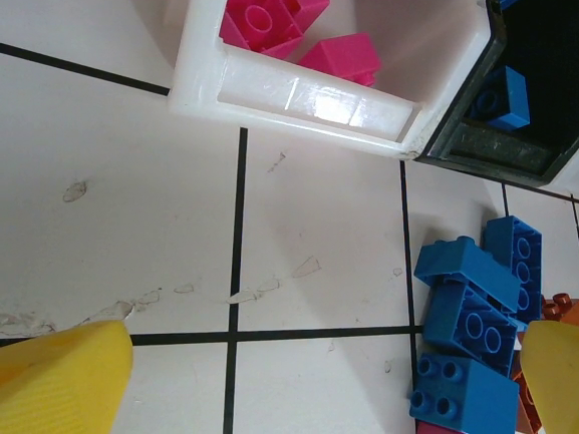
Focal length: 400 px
From the camera's view, would pushing the square blue plastic brick at <463, 396> on its left side make it slide toward the magenta brick at <348, 57>? No
After rotating the image 180 degrees, would the magenta brick at <348, 57> be shown higher than the square blue plastic brick at <463, 396>? No
Suppose the image were accidentally flipped top-to-bottom. On which side of centre would the square blue plastic brick at <463, 396> then be, right or left? Right
If this photo were rotated 180 degrees, which would then sit nearer the bottom edge, the magenta brick at <348, 57> or the square blue plastic brick at <463, 396>? The magenta brick
